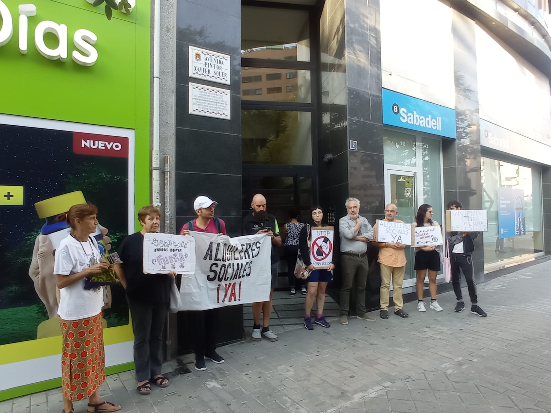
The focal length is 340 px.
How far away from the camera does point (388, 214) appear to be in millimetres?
6039

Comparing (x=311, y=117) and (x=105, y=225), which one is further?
(x=311, y=117)

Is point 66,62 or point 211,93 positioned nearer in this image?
point 66,62

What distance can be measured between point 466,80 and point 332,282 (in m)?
6.12

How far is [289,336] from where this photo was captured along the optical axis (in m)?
5.01

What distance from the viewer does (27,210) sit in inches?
139

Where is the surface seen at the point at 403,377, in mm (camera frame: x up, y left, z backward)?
(-1829, -1371, -3695)

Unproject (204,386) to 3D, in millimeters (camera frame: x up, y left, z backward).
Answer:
(-1853, 727, -3543)

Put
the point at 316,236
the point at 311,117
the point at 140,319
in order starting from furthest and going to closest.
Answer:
1. the point at 311,117
2. the point at 316,236
3. the point at 140,319

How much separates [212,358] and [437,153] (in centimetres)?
711

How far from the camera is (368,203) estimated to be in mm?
6336

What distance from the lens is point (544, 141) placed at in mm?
12703

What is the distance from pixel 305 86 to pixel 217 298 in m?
5.39

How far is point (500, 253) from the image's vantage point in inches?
415

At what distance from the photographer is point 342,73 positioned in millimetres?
6398

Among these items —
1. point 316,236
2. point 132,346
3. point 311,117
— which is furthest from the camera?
point 311,117

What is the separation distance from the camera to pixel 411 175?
7.86m

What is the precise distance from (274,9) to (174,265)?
643 centimetres

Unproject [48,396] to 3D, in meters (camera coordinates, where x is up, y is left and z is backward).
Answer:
(-1.88, 2.23, -3.40)

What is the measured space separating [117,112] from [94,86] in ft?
1.17

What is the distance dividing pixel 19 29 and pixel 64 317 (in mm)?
2873

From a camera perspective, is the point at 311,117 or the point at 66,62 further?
the point at 311,117

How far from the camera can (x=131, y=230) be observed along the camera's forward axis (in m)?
4.07
